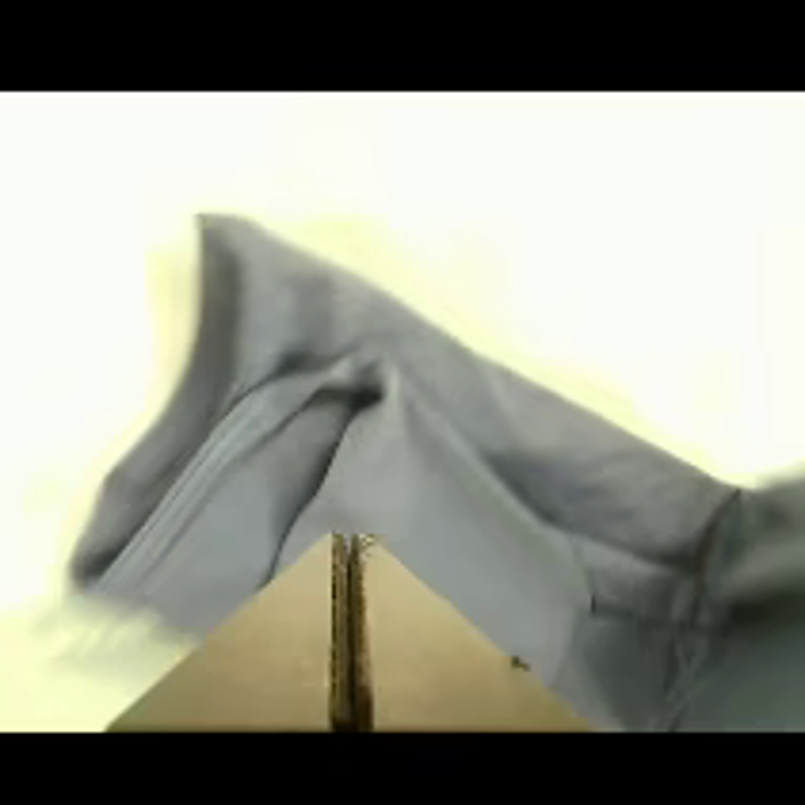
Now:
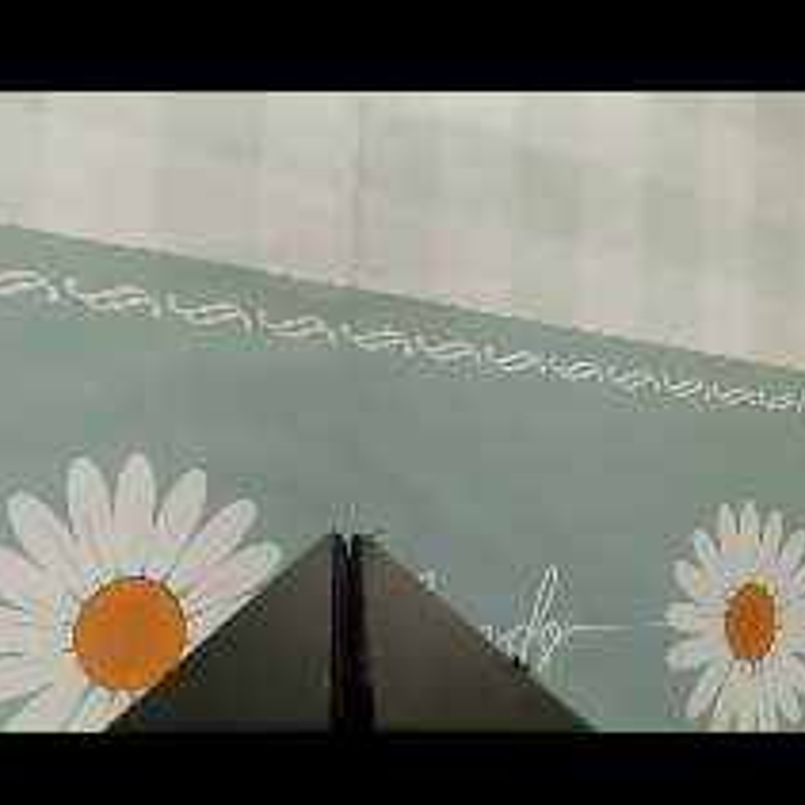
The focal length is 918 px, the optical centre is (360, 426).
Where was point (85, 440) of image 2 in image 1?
out of view
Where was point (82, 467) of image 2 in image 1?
out of view
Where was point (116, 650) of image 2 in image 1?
out of view
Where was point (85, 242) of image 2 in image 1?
out of view
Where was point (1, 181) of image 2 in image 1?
out of view
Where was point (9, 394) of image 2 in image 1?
out of view
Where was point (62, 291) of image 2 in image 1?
out of view
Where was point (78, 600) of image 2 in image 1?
out of view
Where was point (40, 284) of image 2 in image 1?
out of view
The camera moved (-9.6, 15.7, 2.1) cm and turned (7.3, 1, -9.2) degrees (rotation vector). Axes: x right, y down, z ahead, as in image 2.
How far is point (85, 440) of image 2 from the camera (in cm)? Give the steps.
In image 1: out of view, so can't triangulate
Depth by eye ≈ 30.6 cm
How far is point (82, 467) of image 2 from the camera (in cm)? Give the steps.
In image 1: out of view, so can't triangulate
Depth by eye ≈ 30.5 cm
